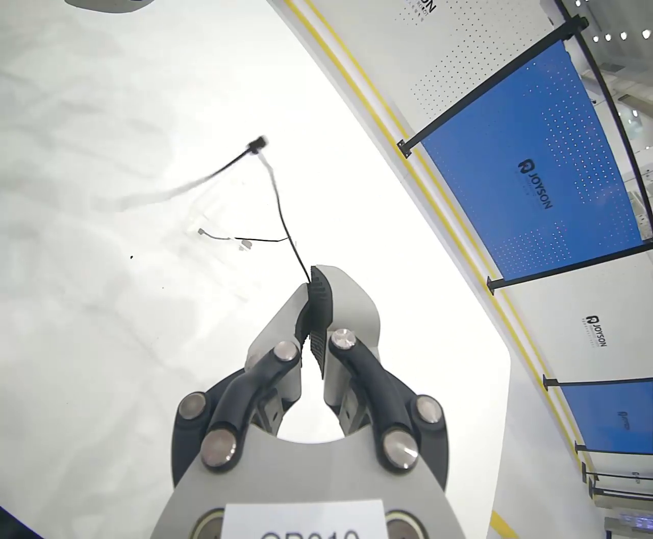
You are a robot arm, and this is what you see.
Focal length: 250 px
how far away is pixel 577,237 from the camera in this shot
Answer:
163.0 centimetres
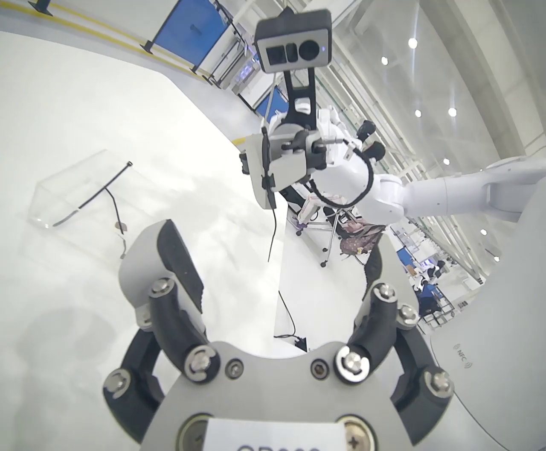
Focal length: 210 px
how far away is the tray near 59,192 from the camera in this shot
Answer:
18.8 centimetres
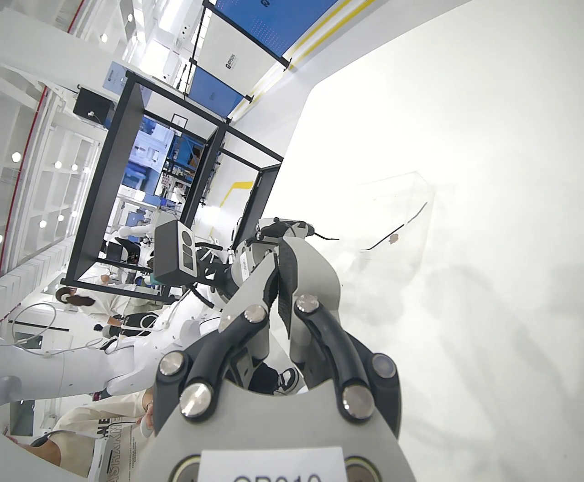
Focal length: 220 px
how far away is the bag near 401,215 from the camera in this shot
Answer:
28.2 centimetres
